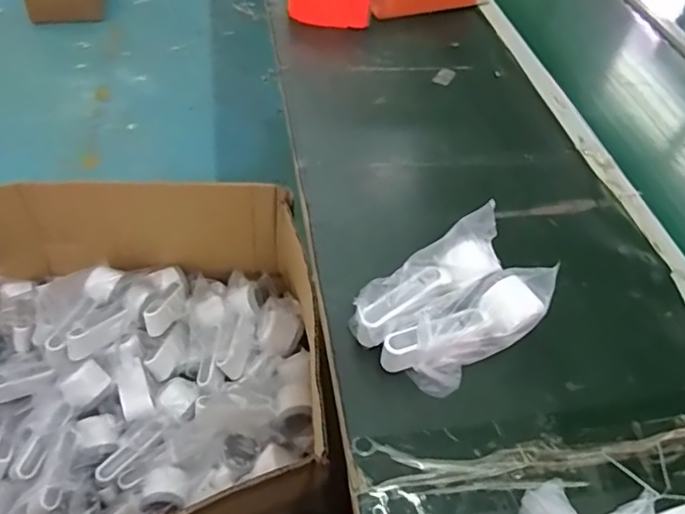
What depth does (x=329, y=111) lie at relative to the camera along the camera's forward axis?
82.2 cm

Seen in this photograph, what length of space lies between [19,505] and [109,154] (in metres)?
1.512

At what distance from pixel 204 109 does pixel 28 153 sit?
0.608 meters

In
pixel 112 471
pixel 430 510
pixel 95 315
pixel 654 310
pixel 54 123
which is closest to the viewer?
pixel 430 510

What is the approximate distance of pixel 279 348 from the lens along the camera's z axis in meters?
0.837

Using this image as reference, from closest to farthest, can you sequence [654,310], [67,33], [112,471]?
[654,310]
[112,471]
[67,33]

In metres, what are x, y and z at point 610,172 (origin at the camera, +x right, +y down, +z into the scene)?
(0.364, -0.115, 0.755)

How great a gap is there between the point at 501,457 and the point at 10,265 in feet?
2.653

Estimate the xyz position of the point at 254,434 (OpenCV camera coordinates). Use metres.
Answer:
(-0.121, 0.245, 0.766)

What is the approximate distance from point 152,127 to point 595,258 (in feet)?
5.594

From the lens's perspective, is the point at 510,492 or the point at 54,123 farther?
the point at 54,123

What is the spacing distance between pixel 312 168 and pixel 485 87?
0.327 meters

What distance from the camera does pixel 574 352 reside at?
0.563 metres

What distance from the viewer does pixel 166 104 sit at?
201.0 cm

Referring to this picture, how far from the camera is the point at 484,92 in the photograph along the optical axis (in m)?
0.882

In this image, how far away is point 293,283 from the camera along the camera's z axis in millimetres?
858

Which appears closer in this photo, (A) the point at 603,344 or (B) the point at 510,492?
(B) the point at 510,492

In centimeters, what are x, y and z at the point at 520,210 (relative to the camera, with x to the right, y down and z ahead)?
(22.8, -5.9, 71.3)

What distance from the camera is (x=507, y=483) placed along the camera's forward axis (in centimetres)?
46.7

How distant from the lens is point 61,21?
7.749ft

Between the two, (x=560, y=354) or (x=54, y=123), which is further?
(x=54, y=123)

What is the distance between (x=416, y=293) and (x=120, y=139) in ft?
5.552

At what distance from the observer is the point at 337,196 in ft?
2.502
